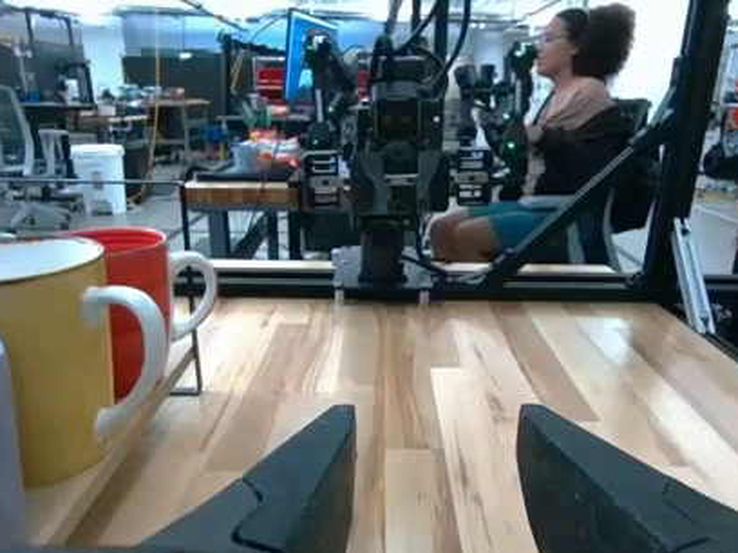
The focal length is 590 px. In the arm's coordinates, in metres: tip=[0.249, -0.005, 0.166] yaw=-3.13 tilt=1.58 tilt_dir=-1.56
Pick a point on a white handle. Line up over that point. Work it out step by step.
White handle: pixel (100, 297)
Spot straight below the gripper: below the picture
Offset right in the picture ≈ -0.158 m
Offset up in the picture ≈ 0.186 m
Picture right, in the arm's axes = (cos(yaw), sin(yaw)) = (cos(-3.13), sin(-3.13)) = (-1.000, -0.012)
Picture up, in the arm's axes = (-sin(yaw), cos(yaw)) = (0.012, -1.000)
Move = offset right * picture right + offset up * picture up = -0.158 * (-1.000, -0.012) + 0.186 * (0.012, -1.000) = (0.160, -0.184) m
New position = tip + move = (0.249, -0.005) + (0.160, -0.184) = (0.409, -0.189) m
Distance to move = sqrt(0.160^2 + (-0.184)^2) = 0.244 m
Lined up to begin with (within 0.02 m)? 0.244 >= 0.02, so no
